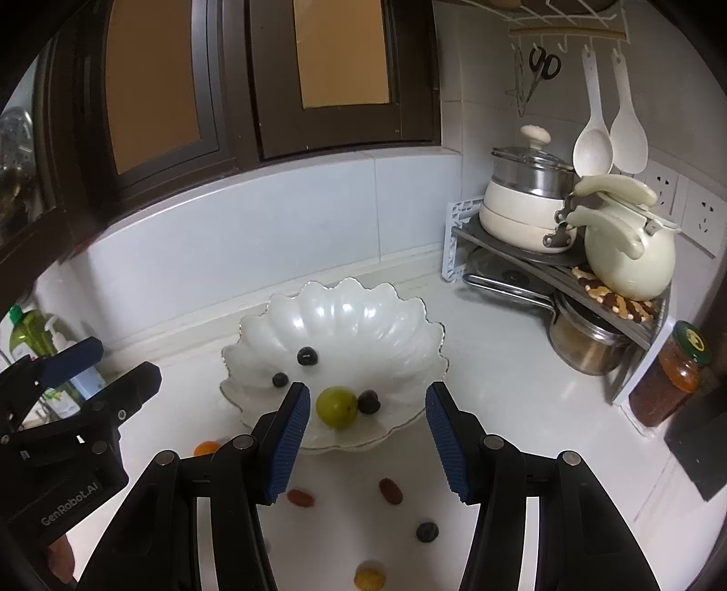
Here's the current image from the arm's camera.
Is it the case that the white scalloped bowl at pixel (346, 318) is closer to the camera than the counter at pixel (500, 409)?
no
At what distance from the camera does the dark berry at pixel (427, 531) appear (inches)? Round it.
about 8 in
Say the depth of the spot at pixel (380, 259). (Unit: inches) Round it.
about 21 in
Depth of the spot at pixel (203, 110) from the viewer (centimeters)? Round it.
about 35 cm
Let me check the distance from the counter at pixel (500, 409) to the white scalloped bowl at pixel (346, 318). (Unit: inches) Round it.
about 10 in
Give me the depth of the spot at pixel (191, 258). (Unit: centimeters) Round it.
about 38 cm
